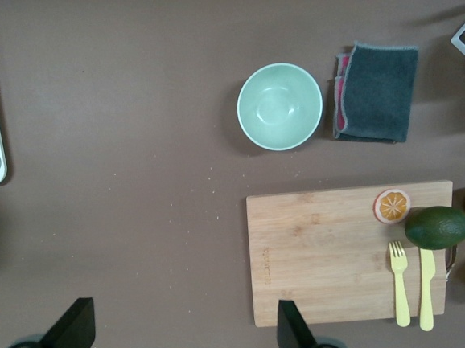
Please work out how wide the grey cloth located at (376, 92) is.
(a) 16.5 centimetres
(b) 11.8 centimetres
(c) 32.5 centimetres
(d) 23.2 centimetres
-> (b)
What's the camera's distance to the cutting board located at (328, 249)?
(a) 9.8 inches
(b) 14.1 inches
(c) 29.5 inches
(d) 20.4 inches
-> (d)
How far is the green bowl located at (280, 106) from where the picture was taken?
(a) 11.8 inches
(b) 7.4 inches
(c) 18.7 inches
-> (c)
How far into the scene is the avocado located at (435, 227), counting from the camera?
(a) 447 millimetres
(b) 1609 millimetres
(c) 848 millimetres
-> (a)
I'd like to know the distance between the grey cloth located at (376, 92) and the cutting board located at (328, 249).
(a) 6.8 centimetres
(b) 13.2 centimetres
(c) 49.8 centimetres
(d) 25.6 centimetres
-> (d)
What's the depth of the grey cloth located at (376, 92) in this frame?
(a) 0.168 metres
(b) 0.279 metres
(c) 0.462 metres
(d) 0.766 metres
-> (c)
